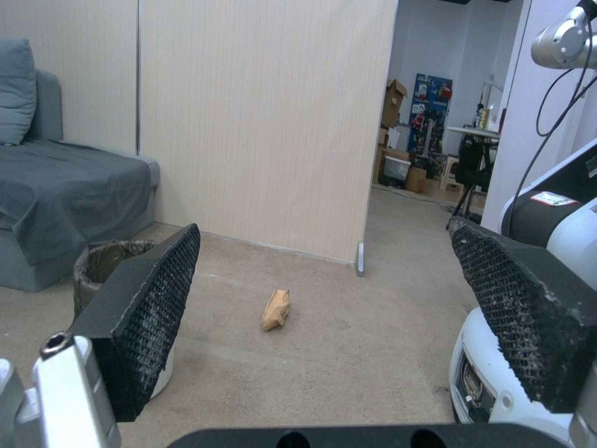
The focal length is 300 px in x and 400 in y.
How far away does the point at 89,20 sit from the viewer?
1.564 m

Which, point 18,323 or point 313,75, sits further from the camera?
point 313,75

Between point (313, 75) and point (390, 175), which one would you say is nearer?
point (313, 75)

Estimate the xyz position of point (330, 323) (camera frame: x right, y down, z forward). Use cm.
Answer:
(12.0, 29.5, 121.7)

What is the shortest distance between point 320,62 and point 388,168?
2.781 metres

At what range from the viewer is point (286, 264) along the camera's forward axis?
1.593m

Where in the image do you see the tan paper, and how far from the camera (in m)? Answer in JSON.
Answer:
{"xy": [276, 309], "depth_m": 1.111}

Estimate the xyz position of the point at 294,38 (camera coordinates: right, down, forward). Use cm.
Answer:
(-3.1, -70.4, 152.7)

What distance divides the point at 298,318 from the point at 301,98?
86.3 centimetres

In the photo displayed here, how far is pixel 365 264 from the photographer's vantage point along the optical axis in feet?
5.878

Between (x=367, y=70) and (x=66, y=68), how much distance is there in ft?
5.255

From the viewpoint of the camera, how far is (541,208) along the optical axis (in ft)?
2.084

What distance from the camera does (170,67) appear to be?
1.597 meters

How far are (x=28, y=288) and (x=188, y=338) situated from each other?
596 mm

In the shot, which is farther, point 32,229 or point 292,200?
point 292,200

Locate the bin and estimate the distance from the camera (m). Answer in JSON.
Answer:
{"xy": [99, 267], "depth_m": 0.783}

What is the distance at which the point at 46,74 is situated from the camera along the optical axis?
5.133 ft

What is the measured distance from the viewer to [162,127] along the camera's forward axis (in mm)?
1664

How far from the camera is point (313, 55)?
5.041ft
